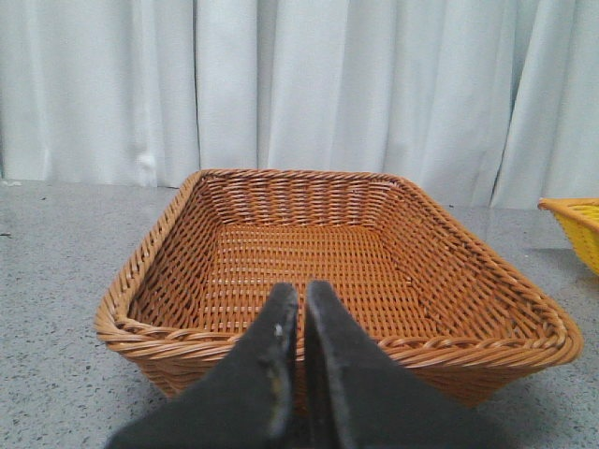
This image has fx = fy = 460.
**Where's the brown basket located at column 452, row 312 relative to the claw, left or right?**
right

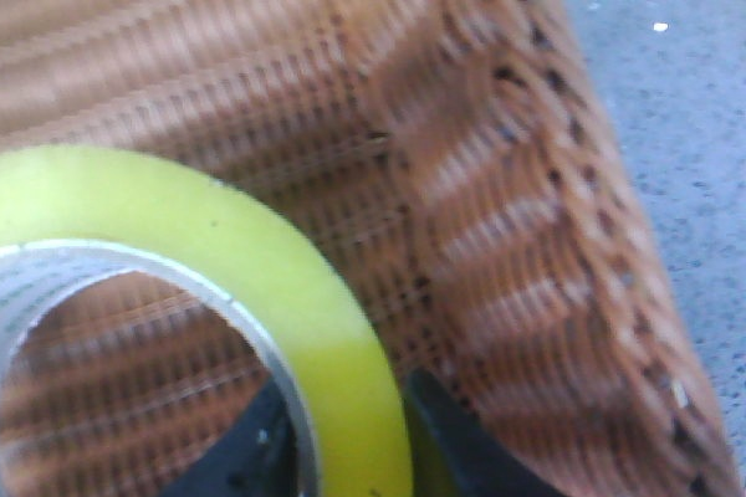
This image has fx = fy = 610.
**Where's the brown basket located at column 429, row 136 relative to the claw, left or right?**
right

